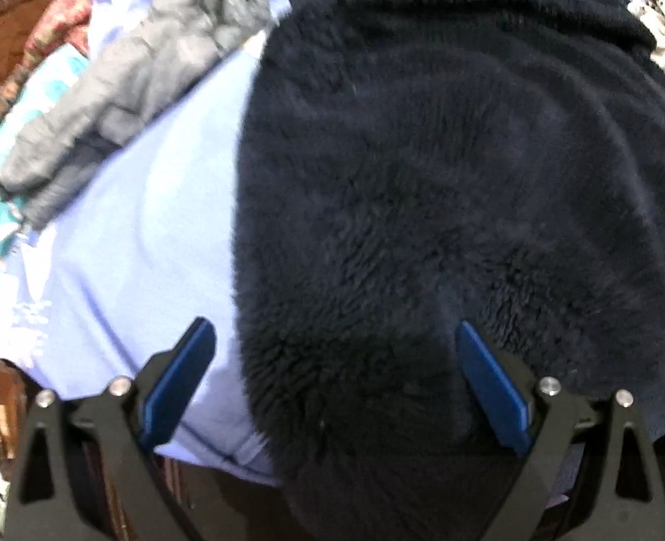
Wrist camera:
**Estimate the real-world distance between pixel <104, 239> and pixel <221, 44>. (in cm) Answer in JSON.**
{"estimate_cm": 25.9}

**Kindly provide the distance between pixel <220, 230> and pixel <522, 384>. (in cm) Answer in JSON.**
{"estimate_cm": 18.0}

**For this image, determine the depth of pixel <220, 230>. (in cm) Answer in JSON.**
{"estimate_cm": 18.6}

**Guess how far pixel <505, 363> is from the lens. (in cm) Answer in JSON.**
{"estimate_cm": 8.1}

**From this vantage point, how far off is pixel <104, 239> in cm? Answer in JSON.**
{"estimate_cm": 22.0}

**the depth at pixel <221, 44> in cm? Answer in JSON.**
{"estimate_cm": 27.6}

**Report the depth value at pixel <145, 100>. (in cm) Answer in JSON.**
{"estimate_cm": 25.8}

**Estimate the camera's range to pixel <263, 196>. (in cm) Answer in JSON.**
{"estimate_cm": 15.6}

